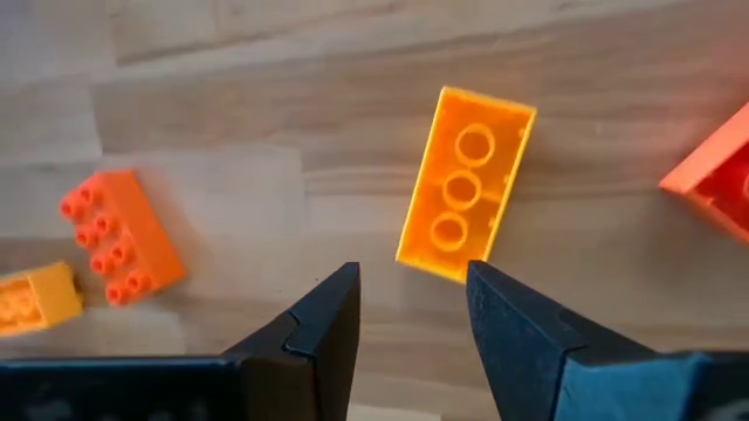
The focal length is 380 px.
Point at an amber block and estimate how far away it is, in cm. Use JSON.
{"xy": [465, 185], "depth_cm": 13.6}
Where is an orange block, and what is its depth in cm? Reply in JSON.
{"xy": [121, 234], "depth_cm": 18.7}
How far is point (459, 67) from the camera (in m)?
0.150
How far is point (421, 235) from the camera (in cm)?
14.2
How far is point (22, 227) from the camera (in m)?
0.232
